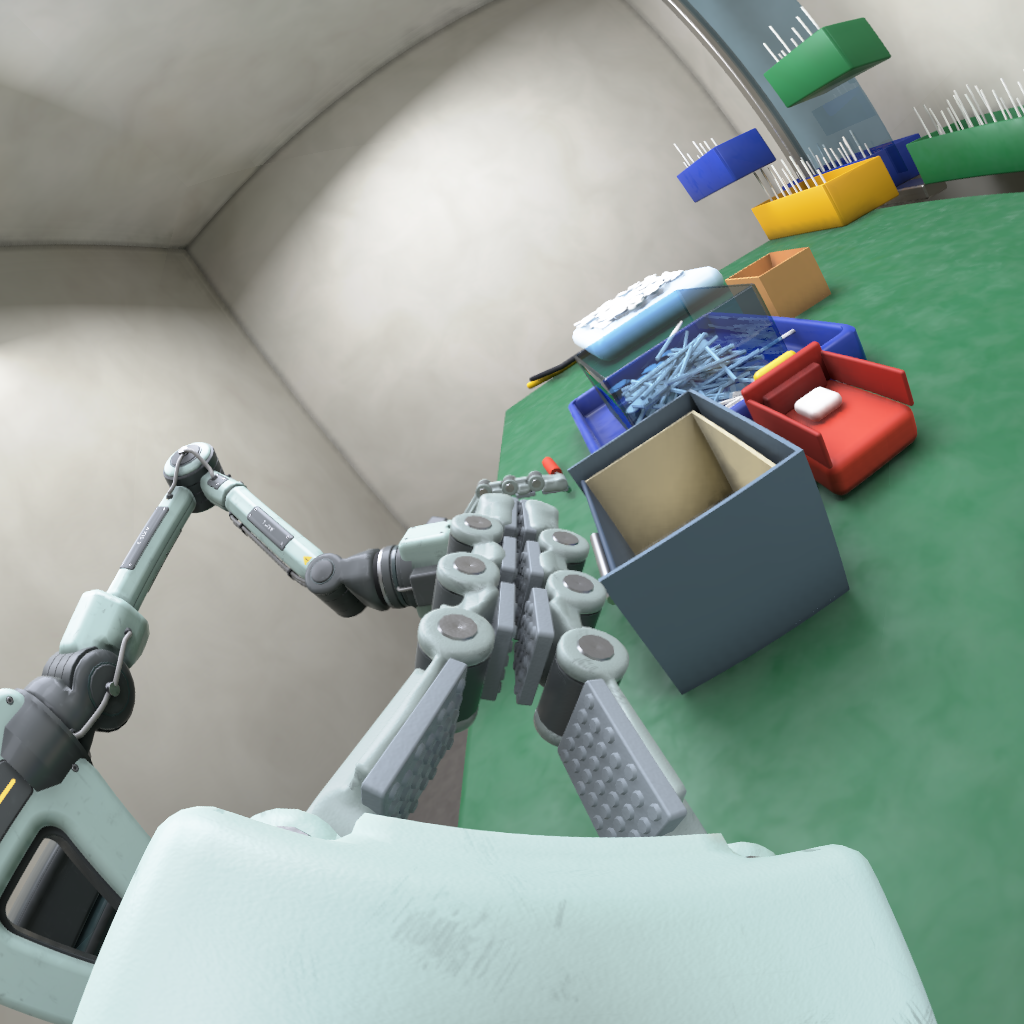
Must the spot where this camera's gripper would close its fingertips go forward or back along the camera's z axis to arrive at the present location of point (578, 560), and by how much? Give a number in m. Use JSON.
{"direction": "back", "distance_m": 0.018}

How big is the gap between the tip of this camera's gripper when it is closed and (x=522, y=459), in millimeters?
837

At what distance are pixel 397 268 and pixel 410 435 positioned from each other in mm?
912

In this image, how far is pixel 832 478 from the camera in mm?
308

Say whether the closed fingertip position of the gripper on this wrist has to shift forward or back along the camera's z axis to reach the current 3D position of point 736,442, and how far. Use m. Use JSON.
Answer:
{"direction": "forward", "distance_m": 0.149}

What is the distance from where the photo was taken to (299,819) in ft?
0.15

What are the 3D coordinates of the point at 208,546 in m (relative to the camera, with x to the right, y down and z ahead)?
(-1.044, 0.119, 1.426)

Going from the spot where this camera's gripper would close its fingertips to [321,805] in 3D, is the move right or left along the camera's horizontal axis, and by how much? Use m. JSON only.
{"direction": "left", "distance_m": 0.027}

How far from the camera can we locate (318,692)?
1.51 m

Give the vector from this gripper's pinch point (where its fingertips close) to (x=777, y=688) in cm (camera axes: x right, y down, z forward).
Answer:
(15.5, 9.1, 8.9)

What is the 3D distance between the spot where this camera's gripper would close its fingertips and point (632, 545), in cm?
30.6

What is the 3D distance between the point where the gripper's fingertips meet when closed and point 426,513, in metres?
2.67

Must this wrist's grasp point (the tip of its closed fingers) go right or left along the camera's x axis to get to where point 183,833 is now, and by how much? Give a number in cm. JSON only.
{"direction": "left", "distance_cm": 3.0}

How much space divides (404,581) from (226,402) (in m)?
1.98

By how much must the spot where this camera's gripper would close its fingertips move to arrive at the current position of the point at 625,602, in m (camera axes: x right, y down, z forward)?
(0.061, 0.037, 0.105)

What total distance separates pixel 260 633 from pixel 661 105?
305.3 cm

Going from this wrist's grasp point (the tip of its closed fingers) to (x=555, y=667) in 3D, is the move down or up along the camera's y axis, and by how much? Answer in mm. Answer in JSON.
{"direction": "down", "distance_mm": 19}

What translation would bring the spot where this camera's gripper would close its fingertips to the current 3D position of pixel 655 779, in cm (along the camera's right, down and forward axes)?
(2.2, 2.9, -8.5)

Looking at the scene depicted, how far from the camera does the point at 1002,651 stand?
0.474 ft

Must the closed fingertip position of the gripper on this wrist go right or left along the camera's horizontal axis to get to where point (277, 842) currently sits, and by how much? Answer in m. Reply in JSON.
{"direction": "left", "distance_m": 0.022}
